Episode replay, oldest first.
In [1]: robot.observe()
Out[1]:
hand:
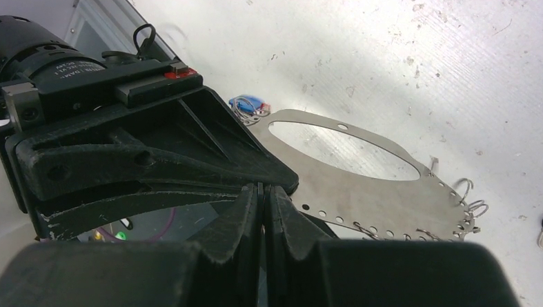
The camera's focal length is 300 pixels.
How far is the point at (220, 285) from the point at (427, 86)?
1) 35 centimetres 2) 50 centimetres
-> 1) 35 centimetres
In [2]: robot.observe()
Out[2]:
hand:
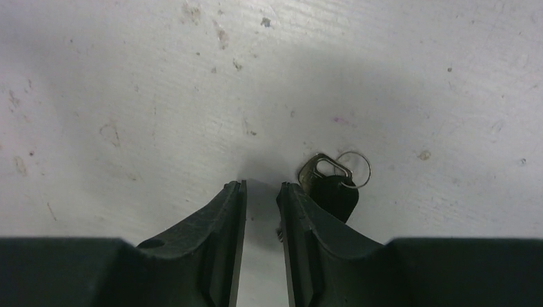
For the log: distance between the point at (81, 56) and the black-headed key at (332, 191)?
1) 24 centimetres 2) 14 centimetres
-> 2) 14 centimetres
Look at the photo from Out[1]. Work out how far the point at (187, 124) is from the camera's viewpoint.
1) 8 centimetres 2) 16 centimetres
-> 2) 16 centimetres
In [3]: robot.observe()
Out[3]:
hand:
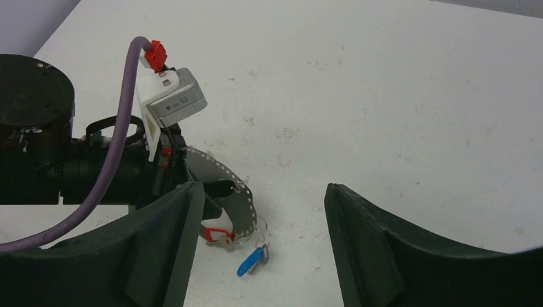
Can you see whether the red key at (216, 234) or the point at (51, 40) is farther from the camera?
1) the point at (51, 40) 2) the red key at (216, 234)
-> 1) the point at (51, 40)
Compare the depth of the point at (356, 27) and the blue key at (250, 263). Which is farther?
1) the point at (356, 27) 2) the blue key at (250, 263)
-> 1) the point at (356, 27)
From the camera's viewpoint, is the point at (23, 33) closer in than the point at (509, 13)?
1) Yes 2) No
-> 2) No
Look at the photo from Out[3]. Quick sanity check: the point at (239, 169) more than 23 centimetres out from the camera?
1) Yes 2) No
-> 1) Yes
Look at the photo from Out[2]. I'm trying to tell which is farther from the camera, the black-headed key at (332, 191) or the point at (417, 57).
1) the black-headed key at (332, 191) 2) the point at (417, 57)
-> 1) the black-headed key at (332, 191)
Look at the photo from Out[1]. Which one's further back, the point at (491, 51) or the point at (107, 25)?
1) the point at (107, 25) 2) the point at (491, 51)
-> 1) the point at (107, 25)
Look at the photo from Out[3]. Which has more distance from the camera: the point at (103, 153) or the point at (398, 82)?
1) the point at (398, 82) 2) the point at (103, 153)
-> 1) the point at (398, 82)
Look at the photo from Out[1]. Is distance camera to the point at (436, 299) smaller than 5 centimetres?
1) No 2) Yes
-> 2) Yes
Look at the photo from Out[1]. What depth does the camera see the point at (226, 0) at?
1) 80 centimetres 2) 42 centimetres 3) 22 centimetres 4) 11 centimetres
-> 2) 42 centimetres
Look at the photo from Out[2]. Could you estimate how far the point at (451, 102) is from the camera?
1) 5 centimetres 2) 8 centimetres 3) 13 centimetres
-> 3) 13 centimetres
